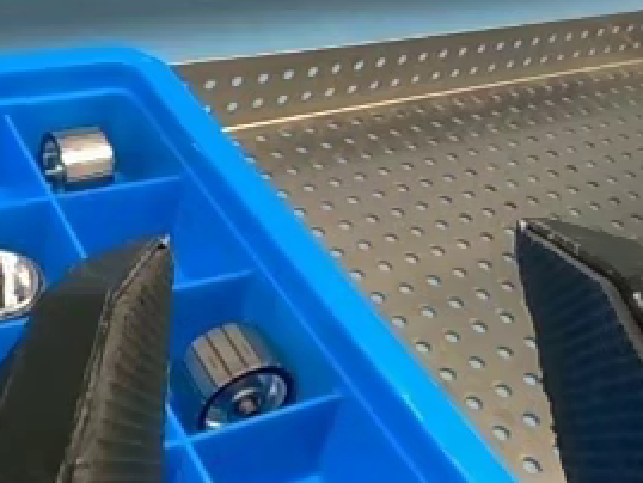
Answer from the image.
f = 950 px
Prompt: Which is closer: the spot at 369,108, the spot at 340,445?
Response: The spot at 340,445.

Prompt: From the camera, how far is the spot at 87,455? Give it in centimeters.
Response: 7.0 cm.

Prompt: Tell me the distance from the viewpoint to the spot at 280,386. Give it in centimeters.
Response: 30.6 cm.

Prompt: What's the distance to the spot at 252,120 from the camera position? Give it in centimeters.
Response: 48.8 cm.

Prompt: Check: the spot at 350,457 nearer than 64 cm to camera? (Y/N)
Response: Y.

